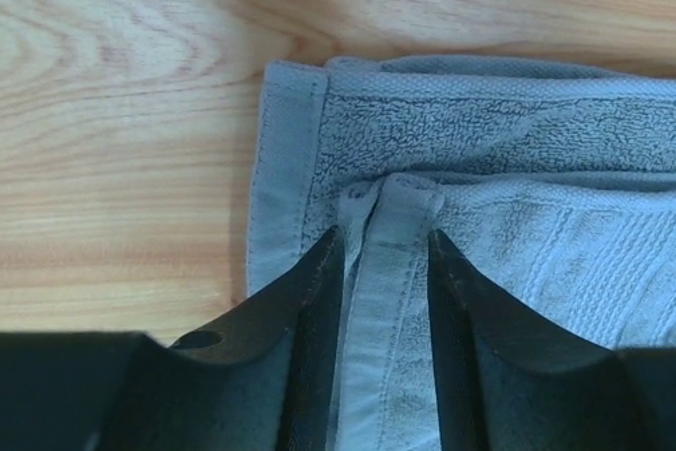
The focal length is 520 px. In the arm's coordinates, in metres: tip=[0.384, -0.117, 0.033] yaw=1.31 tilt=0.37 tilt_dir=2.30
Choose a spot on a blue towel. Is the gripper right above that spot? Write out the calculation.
Blue towel: pixel (635, 205)
Spot straight below the gripper: (379, 227)
Gap right in the picture ≈ 0.083 m
Gap up in the picture ≈ -0.002 m
Picture right, in the arm's axes = (cos(yaw), sin(yaw)) = (cos(1.31), sin(1.31)) = (0.258, 0.966)
Picture up, in the arm's axes = (-sin(yaw), cos(yaw)) = (-0.966, 0.258)
Move = gap right × picture right + gap up × picture up = 0.083 × (0.258, 0.966) + (-0.002) × (-0.966, 0.258) = (0.023, 0.080) m
Target = tip + move = (0.384, -0.117) + (0.023, 0.080) = (0.407, -0.037) m
Length of the move = √(0.023² + 0.080²) = 0.083 m
Lined up (within 0.02 m)? 0.083 ≥ 0.02, so no
